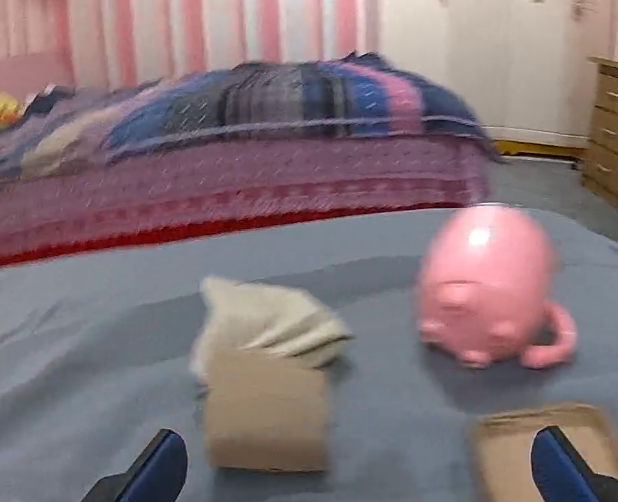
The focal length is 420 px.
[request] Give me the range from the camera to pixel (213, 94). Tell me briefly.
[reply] 114.7 centimeters from the camera.
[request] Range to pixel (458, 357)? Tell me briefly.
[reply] Roughly 22.3 centimeters from the viewpoint.
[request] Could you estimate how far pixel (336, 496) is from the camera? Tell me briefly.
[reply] Estimated at 15.8 centimeters.
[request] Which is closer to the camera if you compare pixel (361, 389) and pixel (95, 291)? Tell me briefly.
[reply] The nearer one is pixel (361, 389).
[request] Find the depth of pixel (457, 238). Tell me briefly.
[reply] Roughly 22.3 centimeters from the viewpoint.
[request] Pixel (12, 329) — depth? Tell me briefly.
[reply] It's roughly 27.6 centimeters from the lens.
